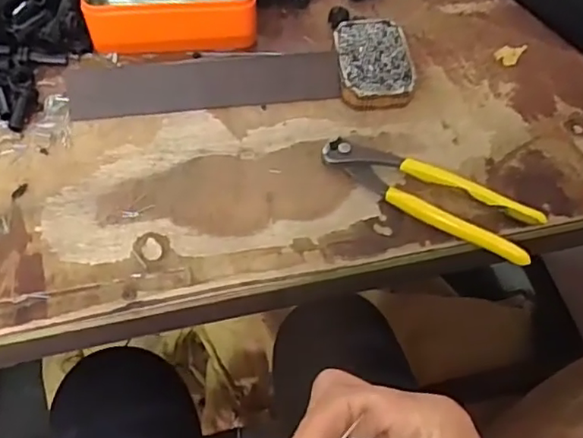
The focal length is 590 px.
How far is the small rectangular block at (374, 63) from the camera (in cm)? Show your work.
Opposite edges: (374, 19), (374, 108)
Real size parallel to the image plane ≈ 7.6 cm
Size in the image = 108 - 19 = 89 px
Depth = focal length * real size / size in the image = 590 * 7.6 / 89 = 50.4 cm
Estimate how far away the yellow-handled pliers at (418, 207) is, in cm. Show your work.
Opposite edges: (323, 160), (528, 254)
Real size parallel to the image plane ≈ 16.8 cm
Size in the image = sqrt((528 - 323)^2 + (254 - 160)^2) = 226 px
Depth = focal length * real size / size in the image = 590 * 16.8 / 226 = 43.9 cm
